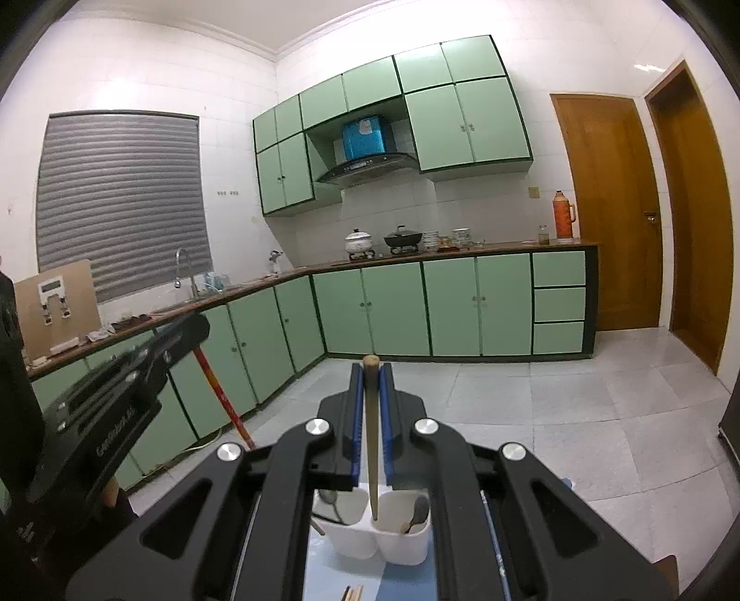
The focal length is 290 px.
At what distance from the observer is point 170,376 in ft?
3.871

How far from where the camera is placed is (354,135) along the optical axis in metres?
2.034

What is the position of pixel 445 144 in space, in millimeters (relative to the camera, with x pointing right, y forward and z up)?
(497, 1643, 1054)

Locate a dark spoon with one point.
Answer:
[419, 511]

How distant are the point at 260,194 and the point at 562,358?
9.409 ft

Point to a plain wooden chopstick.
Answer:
(371, 444)

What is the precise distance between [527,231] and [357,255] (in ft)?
4.595

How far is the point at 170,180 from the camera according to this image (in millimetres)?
1601

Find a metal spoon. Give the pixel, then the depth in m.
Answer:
(331, 499), 0.319 m

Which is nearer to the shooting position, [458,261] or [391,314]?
[458,261]

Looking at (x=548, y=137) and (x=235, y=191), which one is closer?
(x=548, y=137)

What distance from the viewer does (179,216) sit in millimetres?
1709

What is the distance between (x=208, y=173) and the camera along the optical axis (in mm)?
1908

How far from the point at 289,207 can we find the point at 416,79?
1542 millimetres

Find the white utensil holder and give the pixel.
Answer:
[398, 550]

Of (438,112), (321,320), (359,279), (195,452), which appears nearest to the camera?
(195,452)

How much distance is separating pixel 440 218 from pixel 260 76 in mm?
2602

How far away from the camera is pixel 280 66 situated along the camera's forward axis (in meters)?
2.389

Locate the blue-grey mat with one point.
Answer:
[407,587]

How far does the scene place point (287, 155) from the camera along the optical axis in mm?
2187

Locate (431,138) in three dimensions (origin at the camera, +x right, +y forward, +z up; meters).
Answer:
(0.413, 1.665, 1.114)

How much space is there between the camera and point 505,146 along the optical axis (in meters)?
1.476
